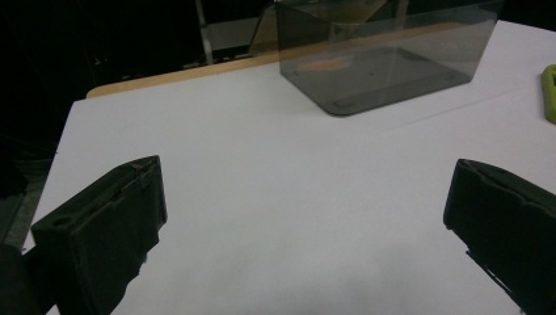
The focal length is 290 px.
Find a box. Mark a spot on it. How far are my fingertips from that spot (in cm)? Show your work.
Where the fingertips would meet: at (302, 176), depth ~ 11.4 cm
Box: at (373, 53), depth ~ 28.6 cm
Ahead = object depth - fingertip depth = 28.6 - 11.4 = 17.2 cm
Right of the fingertips ~ 8.6 cm
Down from the fingertips ~ -11.3 cm
Total distance = sqrt(ahead**2 + right**2 + down**2) = sqrt(17.2**2 + 8.6**2 + (-11.3)**2) = 22.3 cm
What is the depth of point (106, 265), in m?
0.061
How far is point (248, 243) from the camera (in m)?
0.198
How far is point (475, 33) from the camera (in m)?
0.329
